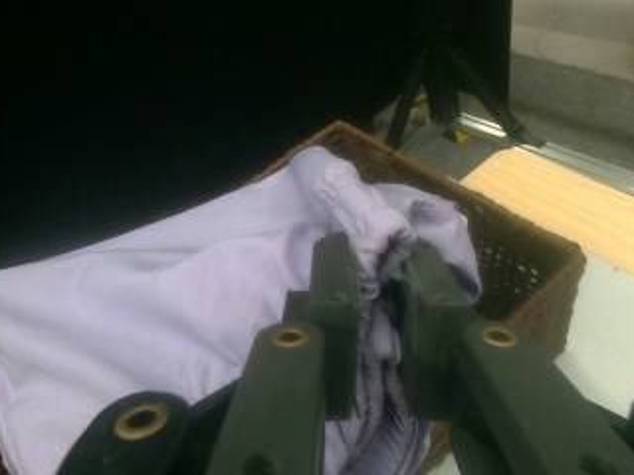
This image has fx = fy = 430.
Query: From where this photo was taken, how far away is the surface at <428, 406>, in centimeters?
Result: Around 8.0cm
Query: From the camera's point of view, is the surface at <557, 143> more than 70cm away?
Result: Yes
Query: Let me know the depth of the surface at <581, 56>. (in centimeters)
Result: Around 157.5cm
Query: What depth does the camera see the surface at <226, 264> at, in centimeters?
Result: Around 15.4cm
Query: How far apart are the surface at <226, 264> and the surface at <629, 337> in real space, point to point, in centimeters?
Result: Around 32.5cm
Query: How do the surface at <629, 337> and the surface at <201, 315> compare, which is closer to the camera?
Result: The surface at <201, 315>
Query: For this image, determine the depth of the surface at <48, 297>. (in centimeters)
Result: Around 16.9cm
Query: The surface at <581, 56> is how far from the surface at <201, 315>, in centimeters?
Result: Around 190.4cm
